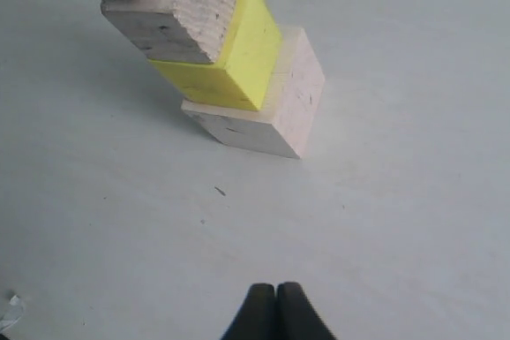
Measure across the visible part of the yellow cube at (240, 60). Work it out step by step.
Actual span ≈ 8.3 cm
Endpoints: (186, 97), (280, 33)
Span in pixels = √((280 − 186)² + (97 − 33)²) = 114 px
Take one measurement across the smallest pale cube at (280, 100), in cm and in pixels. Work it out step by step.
Actual span ≈ 10.8 cm
Endpoints: (223, 143), (321, 70)
Span in pixels = √((321 − 223)² + (143 − 70)²) = 122 px
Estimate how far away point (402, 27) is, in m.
0.38
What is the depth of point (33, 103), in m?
0.52
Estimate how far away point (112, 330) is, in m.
0.40
